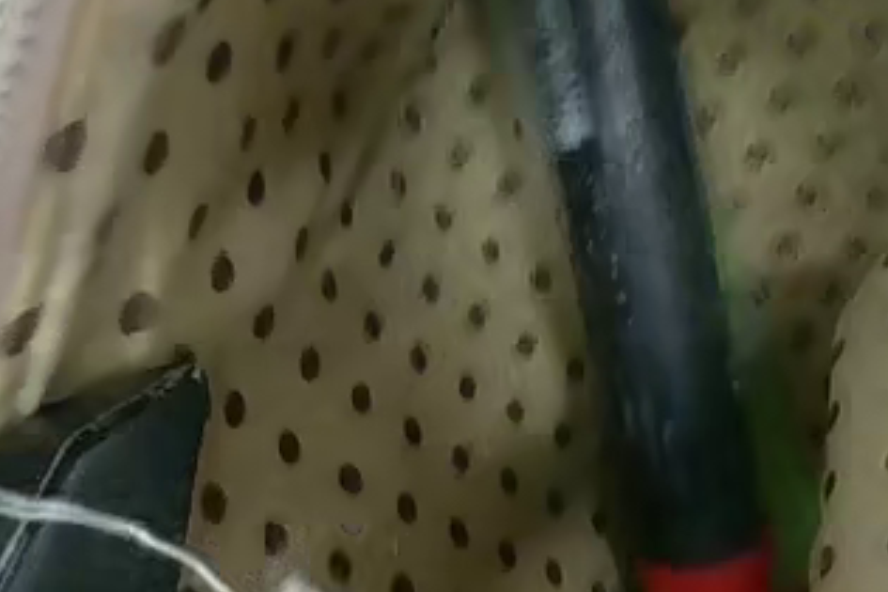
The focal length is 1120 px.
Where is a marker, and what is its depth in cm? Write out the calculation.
Pixel: (630, 272)
Edges: (581, 296), (717, 269)
Apparent size = √((717 - 581)² + (296 - 269)²) = 139 px
True size ≈ 1.9 cm
Distance = focal length · true size / apparent size = 1120 · 1.9 / 139 = 15.3 cm
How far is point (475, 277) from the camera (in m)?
0.15
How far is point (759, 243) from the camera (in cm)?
15.8
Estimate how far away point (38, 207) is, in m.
0.07
